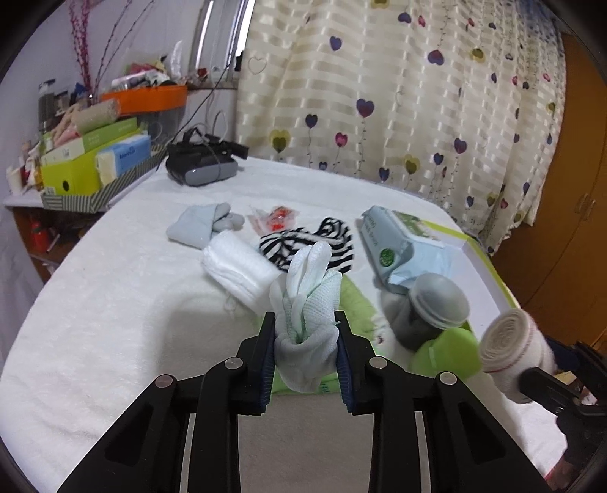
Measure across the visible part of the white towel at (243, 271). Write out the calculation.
Real size ≈ 4.3 cm
Endpoints: (227, 291), (259, 253)
Apparent size = sqrt((259 - 227)^2 + (291 - 253)^2) = 50 px
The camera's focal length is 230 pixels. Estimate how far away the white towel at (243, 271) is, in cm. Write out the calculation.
Distance from the camera = focal length * real size / apparent size = 230 * 4.3 / 50 = 19.8 cm
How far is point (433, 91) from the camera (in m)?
0.542
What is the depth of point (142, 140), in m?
0.393
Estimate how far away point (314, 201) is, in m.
0.430
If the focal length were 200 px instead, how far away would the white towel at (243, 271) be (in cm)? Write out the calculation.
Distance from the camera = focal length * real size / apparent size = 200 * 4.3 / 50 = 17.2 cm
